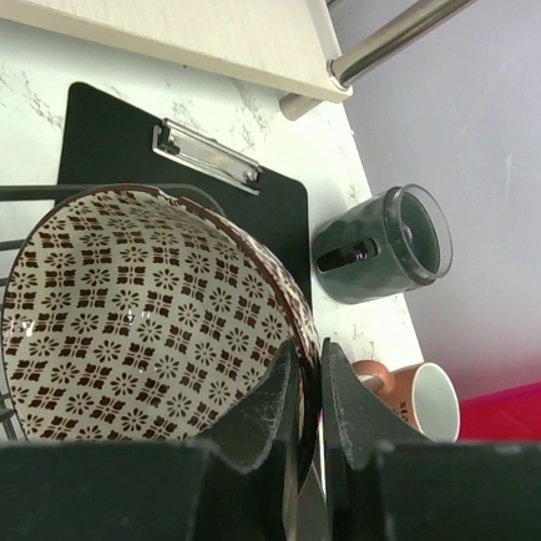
Q: how long is the dark green cup actually, not in the image
[mm]
A: 125 mm
Q: distance camera the patterned small bowl
[mm]
A: 188 mm
Q: dist the patterned small bowl at pixel (148,313) to the black clipboard at pixel (117,142)? [mm]
A: 189 mm
